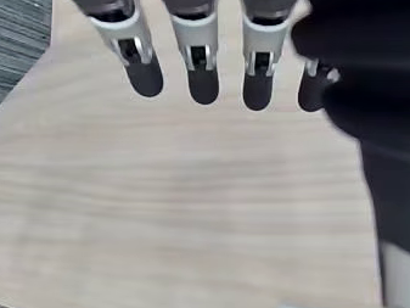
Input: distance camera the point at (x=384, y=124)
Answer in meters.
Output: 0.046 m
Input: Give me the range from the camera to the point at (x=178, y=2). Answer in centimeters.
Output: 10.4 cm
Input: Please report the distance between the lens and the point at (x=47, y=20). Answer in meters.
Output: 0.763 m
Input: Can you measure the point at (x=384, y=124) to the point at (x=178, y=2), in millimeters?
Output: 75 mm
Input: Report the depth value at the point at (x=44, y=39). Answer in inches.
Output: 29.8 in
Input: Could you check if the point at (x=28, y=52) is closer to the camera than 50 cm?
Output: nope
